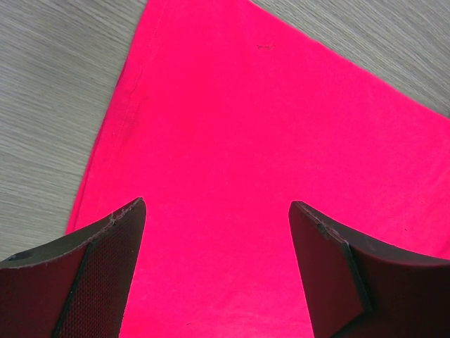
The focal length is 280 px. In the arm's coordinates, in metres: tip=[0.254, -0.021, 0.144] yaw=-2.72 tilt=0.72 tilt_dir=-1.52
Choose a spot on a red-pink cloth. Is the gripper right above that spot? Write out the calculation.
Red-pink cloth: at (236, 119)
Where the gripper would land: (180, 161)
Error right in the picture ≈ 0.058 m
Error up in the picture ≈ 0.040 m
Picture right, in the arm's axes = (cos(yaw), sin(yaw)) = (cos(-2.72), sin(-2.72)) = (-0.912, -0.409)
Picture up, in the arm's axes = (-sin(yaw), cos(yaw)) = (0.409, -0.912)
Move = error right * picture right + error up * picture up = 0.058 * (-0.912, -0.409) + 0.040 * (0.409, -0.912) = (-0.037, -0.060) m
Goal = tip + move = (0.254, -0.021) + (-0.037, -0.060) = (0.217, -0.081) m
Distance to move = sqrt((-0.037)^2 + (-0.060)^2) = 0.070 m
Lined up (within 0.02 m)? 0.070 >= 0.02, so no
